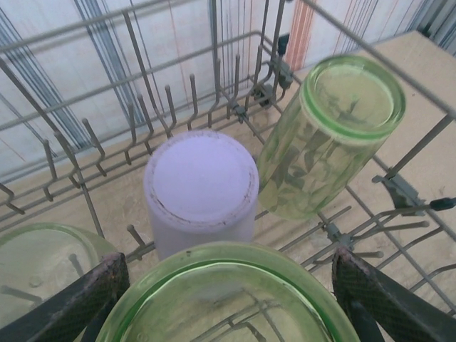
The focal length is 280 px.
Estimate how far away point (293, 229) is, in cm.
30.6
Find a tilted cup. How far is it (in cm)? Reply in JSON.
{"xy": [331, 136], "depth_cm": 15.8}
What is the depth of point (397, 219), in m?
0.311
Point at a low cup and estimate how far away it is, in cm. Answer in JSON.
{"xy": [39, 264], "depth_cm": 13.8}
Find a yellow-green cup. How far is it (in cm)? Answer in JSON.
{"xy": [228, 303], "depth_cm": 8.4}
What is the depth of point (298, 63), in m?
0.459
